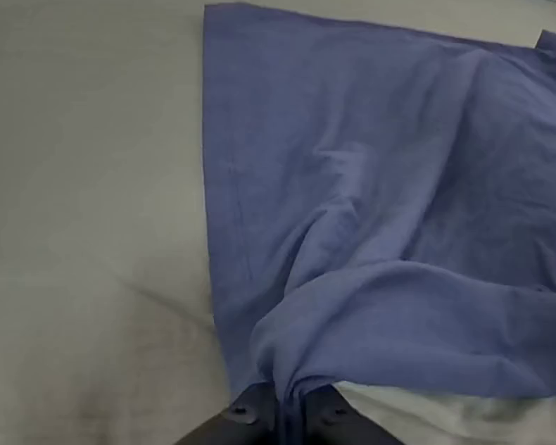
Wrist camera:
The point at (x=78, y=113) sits 284 millimeters from the camera.
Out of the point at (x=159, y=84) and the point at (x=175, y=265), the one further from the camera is the point at (x=159, y=84).
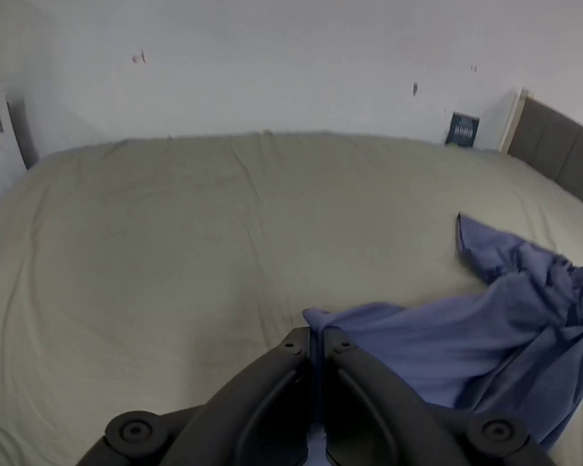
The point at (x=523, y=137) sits 751 millimeters from the camera.
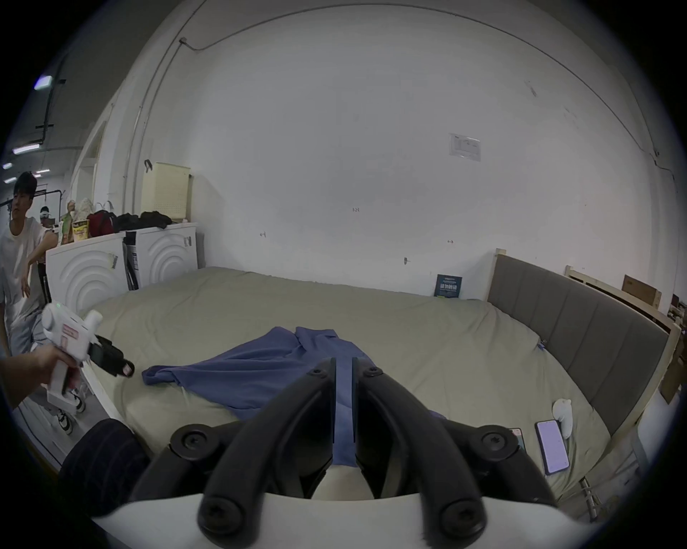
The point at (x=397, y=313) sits 883 millimeters from the camera.
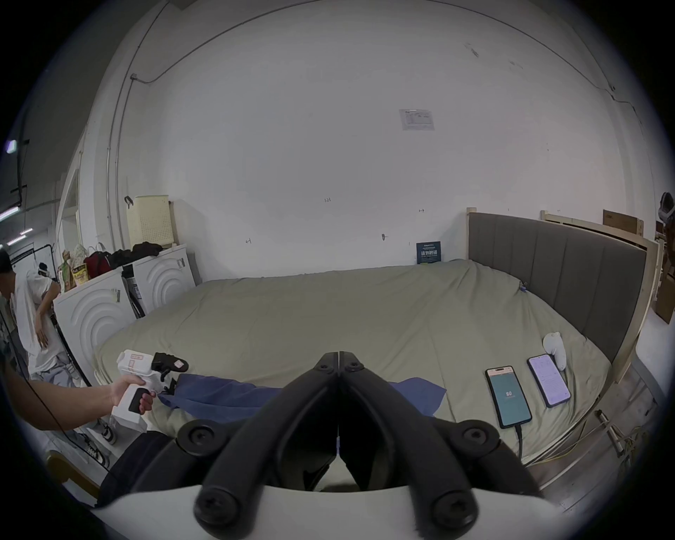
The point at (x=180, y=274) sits 1297 millimeters from the camera.
